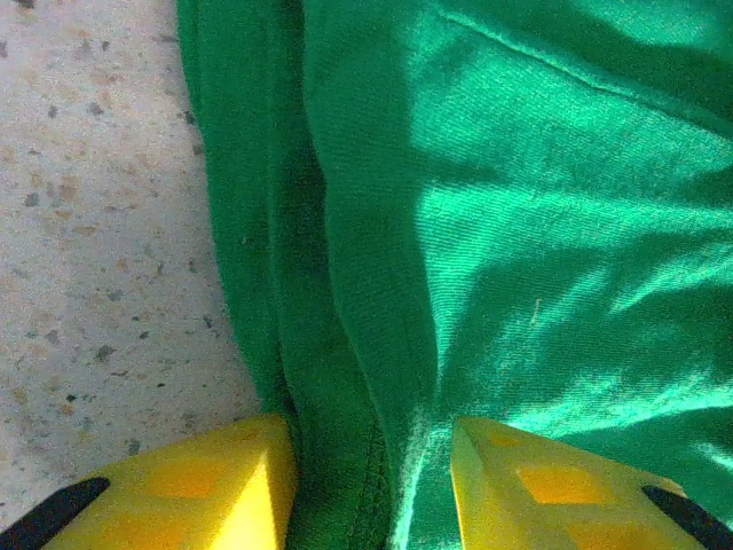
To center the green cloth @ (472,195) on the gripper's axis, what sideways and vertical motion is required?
Right by 2.1 cm; up by 4.4 cm.
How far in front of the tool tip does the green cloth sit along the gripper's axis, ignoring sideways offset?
2.7 cm.
